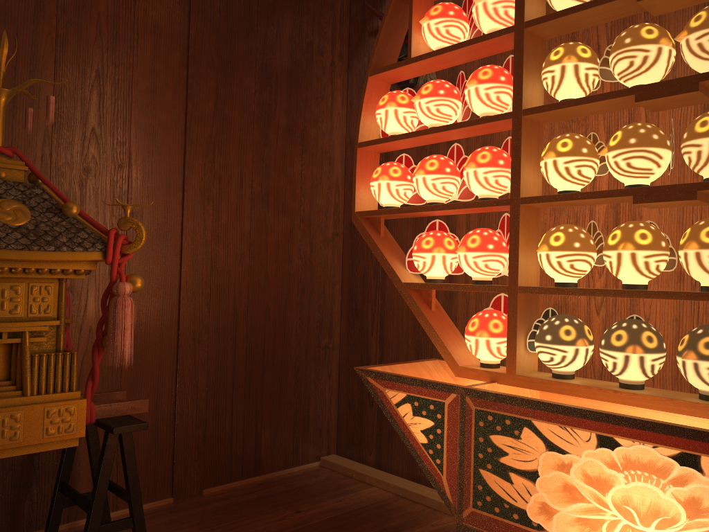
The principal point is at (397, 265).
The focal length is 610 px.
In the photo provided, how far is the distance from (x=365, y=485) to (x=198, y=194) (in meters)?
1.38

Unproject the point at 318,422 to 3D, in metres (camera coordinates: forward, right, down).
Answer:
(2.85, -0.37, 0.73)

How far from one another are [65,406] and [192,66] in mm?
1385

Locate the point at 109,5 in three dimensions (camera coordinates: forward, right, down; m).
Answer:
(2.17, -1.02, -0.92)

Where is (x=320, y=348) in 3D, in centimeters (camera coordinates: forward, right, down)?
(285, -36, 39)

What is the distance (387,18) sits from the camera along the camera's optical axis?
1.88 meters

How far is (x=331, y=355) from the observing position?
2900 mm

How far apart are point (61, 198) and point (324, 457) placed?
5.54ft

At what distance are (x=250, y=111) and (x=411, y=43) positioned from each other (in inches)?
40.1

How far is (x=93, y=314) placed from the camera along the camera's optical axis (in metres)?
2.13

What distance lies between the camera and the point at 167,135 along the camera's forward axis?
2.32m

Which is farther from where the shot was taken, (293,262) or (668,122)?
(293,262)

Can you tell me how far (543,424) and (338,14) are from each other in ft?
7.55

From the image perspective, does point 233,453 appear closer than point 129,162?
No

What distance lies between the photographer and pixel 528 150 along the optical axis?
1.55 meters

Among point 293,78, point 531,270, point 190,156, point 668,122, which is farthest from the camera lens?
point 293,78

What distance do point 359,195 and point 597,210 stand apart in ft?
2.61

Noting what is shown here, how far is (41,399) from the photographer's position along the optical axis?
1.58 m

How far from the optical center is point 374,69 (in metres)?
1.93

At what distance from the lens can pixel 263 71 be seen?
2.62 meters

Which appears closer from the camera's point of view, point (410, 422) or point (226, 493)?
point (410, 422)

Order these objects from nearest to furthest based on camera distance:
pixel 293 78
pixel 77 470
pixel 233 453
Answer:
pixel 77 470 < pixel 233 453 < pixel 293 78

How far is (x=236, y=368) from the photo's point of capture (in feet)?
8.32
